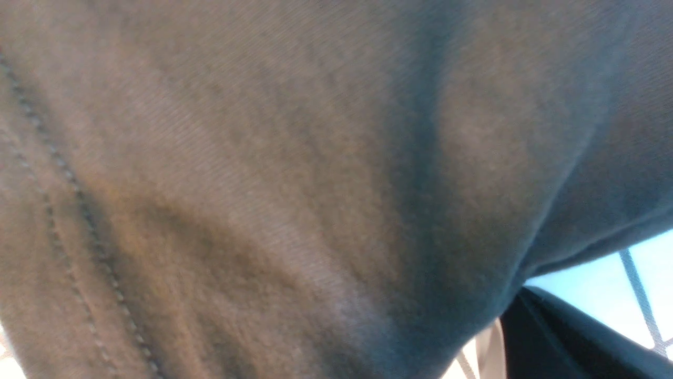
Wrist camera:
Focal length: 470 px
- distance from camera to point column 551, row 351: 0.088 metres
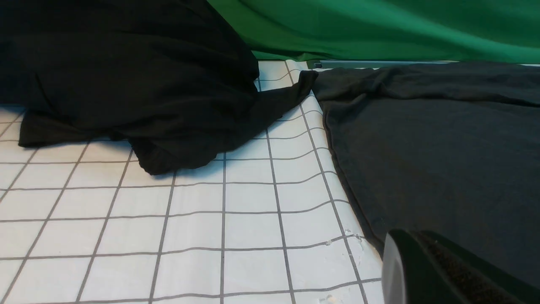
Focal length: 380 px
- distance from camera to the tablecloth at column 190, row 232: 0.296 metres
